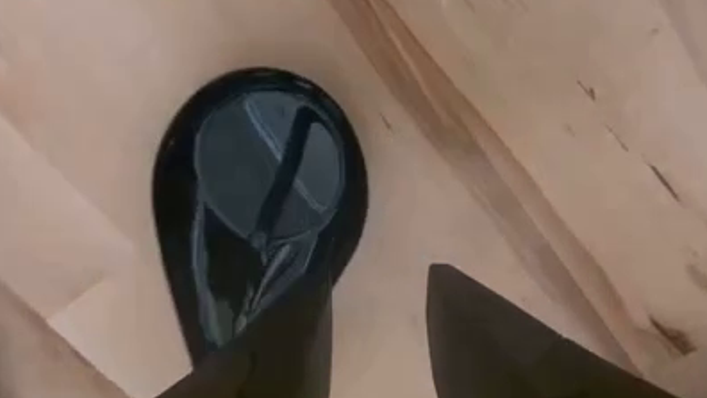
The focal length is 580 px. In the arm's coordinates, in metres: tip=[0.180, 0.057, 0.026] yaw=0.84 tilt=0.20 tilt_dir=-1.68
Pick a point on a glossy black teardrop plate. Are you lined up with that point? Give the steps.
Glossy black teardrop plate: at (257, 170)
Going straight down, the gripper lands at: (398, 192)
Offset right in the image: about -0.033 m
Offset up in the image: about 0.008 m
Image right, in the arm's axes = (cos(yaw), sin(yaw)) = (cos(0.84), sin(0.84)) = (0.667, 0.745)
Image up, in the arm's axes = (-sin(yaw), cos(yaw)) = (-0.745, 0.667)
Move = offset right * image right + offset up * image up = -0.033 * (0.667, 0.745) + 0.008 * (-0.745, 0.667) = (-0.028, -0.019) m
Target = tip + move = (0.180, 0.057) + (-0.028, -0.019) = (0.152, 0.038) m
Length of the move = sqrt((-0.028)^2 + (-0.019)^2) = 0.034 m
Lined up (within 0.02 m)? 0.034 >= 0.02, so no
